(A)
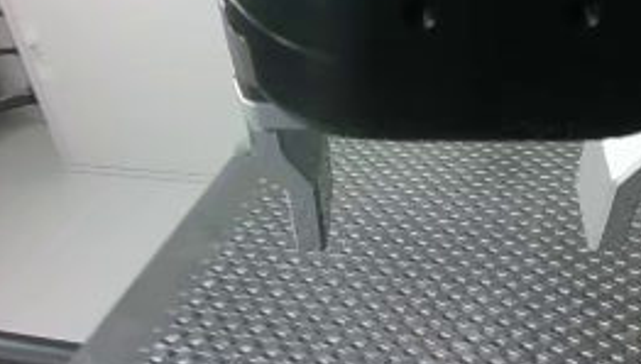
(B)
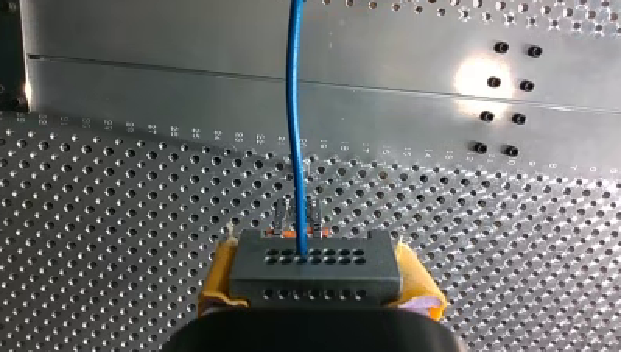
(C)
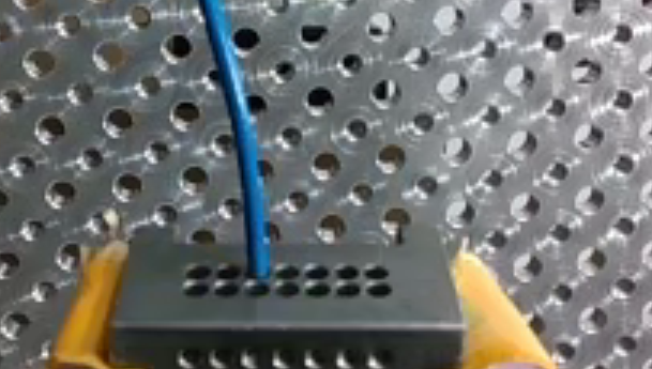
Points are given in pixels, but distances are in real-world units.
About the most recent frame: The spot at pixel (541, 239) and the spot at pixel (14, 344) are 0.17 m apart.
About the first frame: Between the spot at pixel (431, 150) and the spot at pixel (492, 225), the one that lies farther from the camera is the spot at pixel (431, 150).
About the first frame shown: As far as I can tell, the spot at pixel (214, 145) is 1.92 m from the camera.
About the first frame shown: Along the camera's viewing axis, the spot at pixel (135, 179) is 2.09 m out.
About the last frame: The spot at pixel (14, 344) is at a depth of 0.30 m.
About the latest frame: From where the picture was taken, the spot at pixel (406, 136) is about 0.29 m away.
